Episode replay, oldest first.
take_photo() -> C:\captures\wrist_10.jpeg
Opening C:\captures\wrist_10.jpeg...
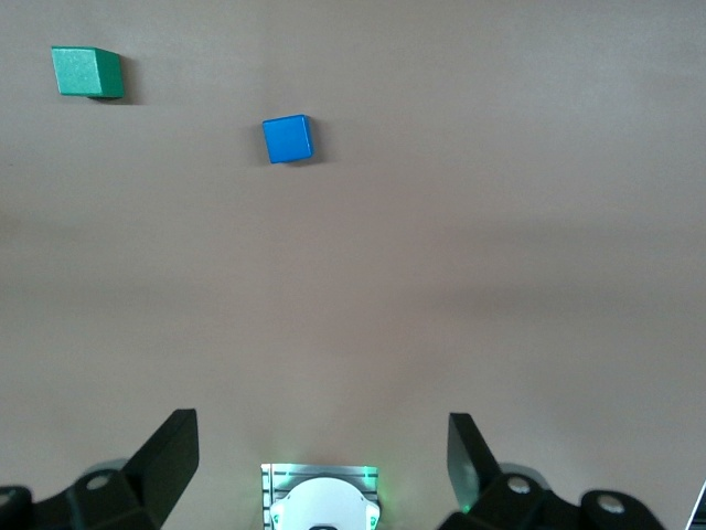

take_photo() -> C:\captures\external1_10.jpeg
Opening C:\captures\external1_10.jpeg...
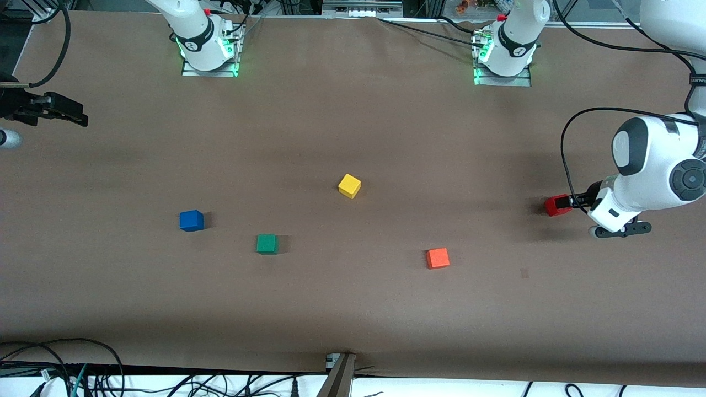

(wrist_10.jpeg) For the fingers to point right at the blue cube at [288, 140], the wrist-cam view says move up.
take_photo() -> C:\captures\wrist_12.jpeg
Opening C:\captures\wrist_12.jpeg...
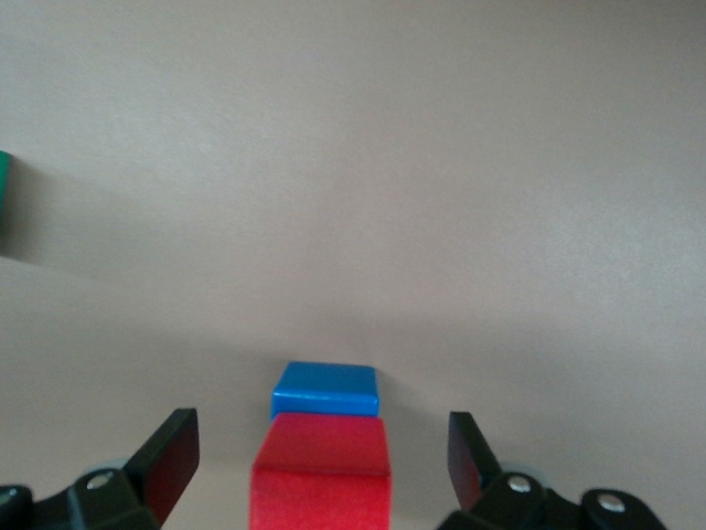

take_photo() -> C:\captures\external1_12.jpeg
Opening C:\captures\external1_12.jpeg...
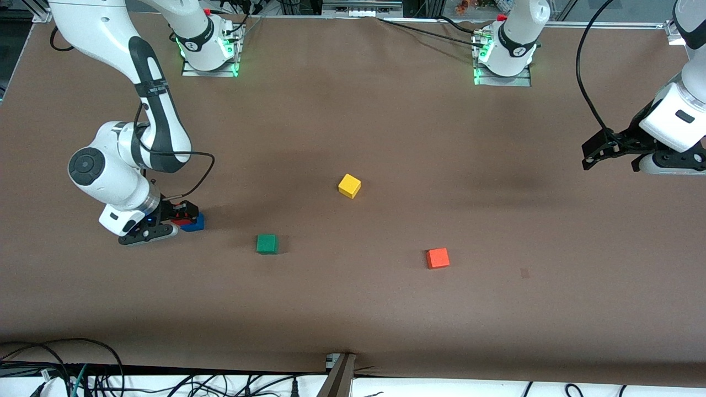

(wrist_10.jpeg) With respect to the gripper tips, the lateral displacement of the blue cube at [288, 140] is 0.07 m to the left.
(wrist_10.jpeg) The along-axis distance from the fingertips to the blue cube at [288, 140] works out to 0.36 m.
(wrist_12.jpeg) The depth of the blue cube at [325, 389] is 0.20 m.
